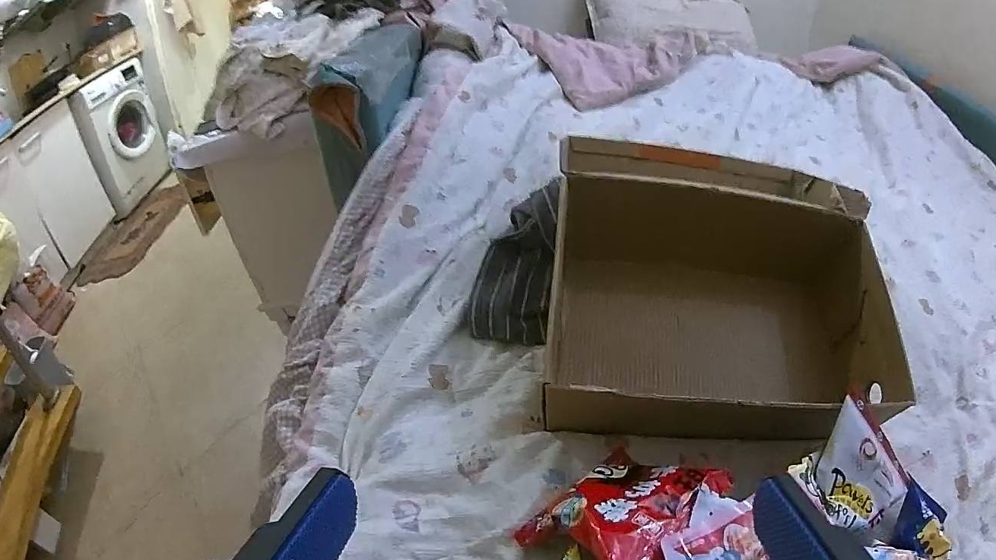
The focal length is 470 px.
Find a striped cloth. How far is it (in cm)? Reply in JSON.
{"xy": [510, 297], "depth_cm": 41.1}
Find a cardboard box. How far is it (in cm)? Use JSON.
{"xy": [725, 308], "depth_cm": 42.3}
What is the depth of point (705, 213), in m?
0.378
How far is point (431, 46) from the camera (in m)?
0.754
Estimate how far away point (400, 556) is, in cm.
28.3
